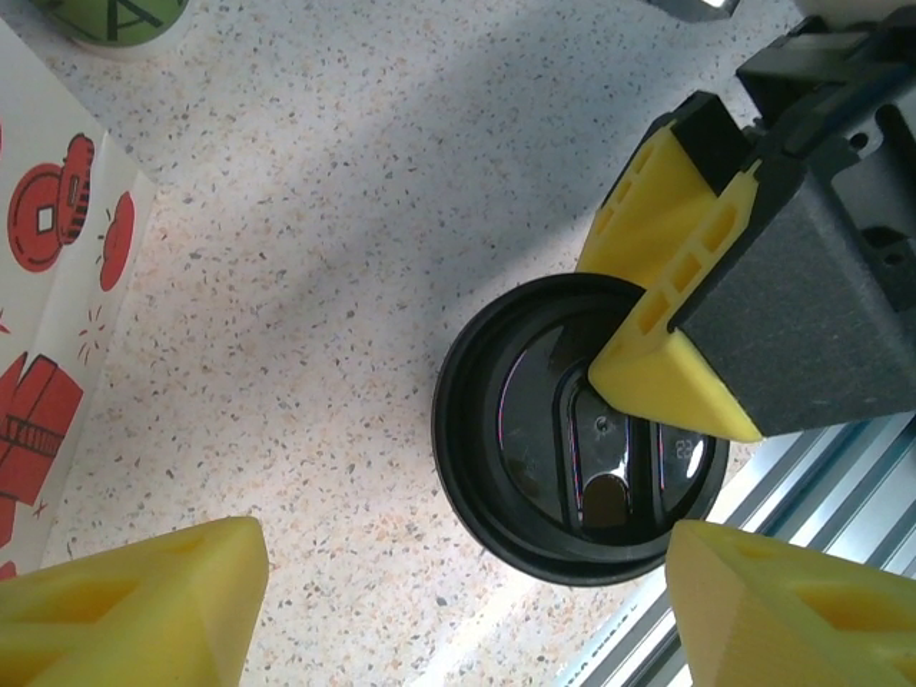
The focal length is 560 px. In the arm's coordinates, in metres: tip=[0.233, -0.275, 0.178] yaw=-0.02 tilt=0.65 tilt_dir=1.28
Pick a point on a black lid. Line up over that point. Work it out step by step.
Black lid: at (574, 487)
Spot straight below the gripper: (396, 471)
Error right in the image ≈ 0.037 m
Error up in the image ≈ 0.005 m (measured in the arm's xy plane; from this camera angle, the point appears below the landing spot)
Image right, in the arm's axes = (cos(yaw), sin(yaw)) = (cos(-0.02), sin(-0.02)) = (1.000, -0.020)
Image up, in the arm's axes = (-sin(yaw), cos(yaw)) = (0.020, 1.000)
Move = error right * image right + error up * image up = 0.037 * (1.000, -0.020) + 0.005 * (0.020, 1.000) = (0.037, 0.004) m
New position = tip + move = (0.233, -0.275) + (0.037, 0.004) = (0.270, -0.271) m
Length of the move = sqrt(0.037^2 + 0.004^2) = 0.037 m
Already lined up (within 0.02 m)? 0.037 >= 0.02, so no
